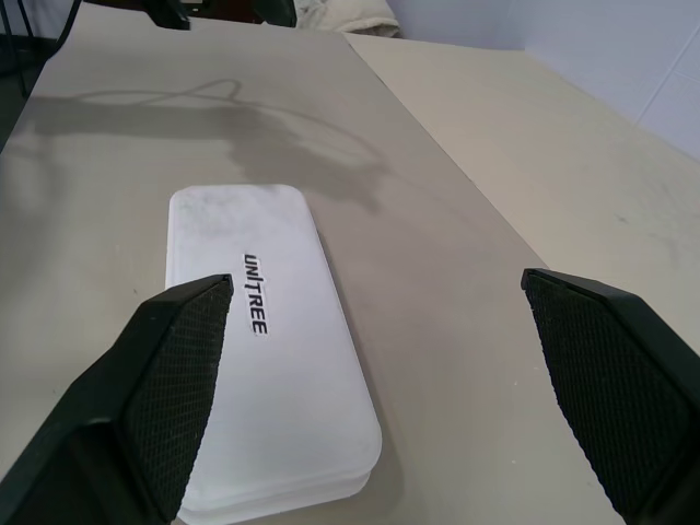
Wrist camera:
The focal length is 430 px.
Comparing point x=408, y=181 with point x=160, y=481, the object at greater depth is point x=408, y=181.
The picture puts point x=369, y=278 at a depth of 29.7cm.
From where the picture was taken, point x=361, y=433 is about 18.7cm away.
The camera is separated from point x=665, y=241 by 43.2cm.
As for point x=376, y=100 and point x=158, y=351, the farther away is point x=376, y=100.
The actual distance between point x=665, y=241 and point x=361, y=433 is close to 41.4cm.
